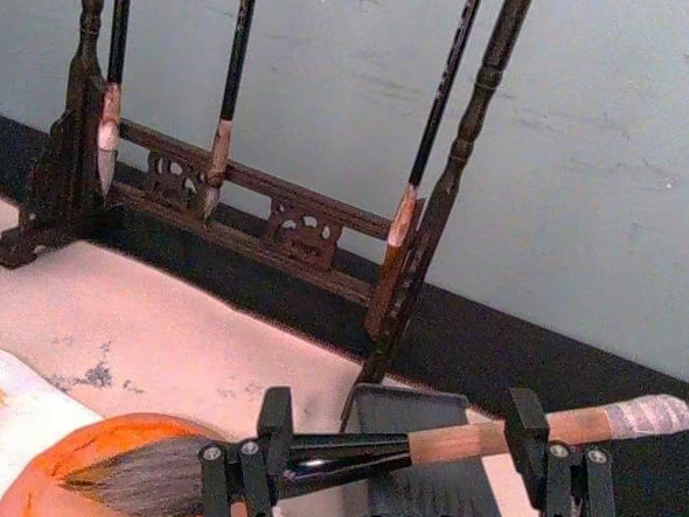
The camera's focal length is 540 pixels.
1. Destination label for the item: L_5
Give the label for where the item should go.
L_5
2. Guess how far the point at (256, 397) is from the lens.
31.9cm, roughly.
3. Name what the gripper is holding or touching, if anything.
A brush with a pale wrapped end
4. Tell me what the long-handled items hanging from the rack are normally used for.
They are normally used for painting or calligraphy with ink.
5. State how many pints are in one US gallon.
8 pints
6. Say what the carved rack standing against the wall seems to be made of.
Dark wood
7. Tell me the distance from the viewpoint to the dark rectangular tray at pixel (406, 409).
Approximately 26.8cm.
